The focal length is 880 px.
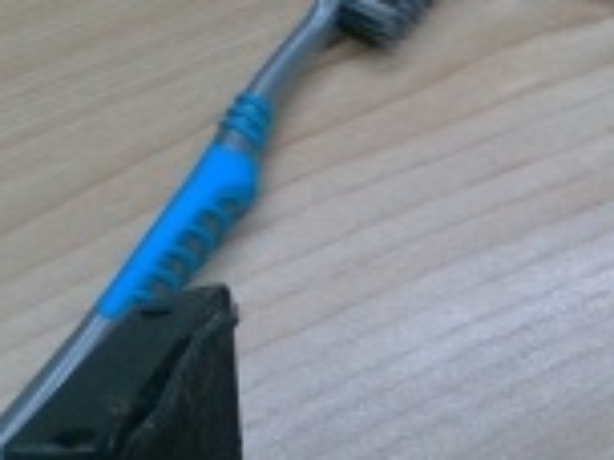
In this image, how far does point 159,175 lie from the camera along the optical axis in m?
0.168

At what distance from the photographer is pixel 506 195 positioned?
0.518ft

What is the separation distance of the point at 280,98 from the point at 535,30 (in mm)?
55

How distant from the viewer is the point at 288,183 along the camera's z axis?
0.539ft

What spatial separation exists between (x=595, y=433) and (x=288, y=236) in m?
0.063

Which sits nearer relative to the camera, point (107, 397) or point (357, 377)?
point (107, 397)

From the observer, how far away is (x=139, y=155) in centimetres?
17.2

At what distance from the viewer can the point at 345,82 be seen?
7.01 inches

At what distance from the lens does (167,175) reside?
0.168 metres

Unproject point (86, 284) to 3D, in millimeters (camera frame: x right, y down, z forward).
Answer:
(-37, 10, 156)

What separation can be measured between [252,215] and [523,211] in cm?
4.9

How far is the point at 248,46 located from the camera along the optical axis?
0.612 ft

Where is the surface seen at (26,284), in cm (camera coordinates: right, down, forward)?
(-4.7, 1.0, 15.7)

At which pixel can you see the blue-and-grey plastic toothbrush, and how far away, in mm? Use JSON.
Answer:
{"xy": [208, 211], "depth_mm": 150}

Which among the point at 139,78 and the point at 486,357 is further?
the point at 139,78

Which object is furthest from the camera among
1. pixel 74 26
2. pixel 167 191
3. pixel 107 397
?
pixel 74 26

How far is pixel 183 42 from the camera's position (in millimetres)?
189

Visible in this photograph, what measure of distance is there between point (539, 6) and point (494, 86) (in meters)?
0.026
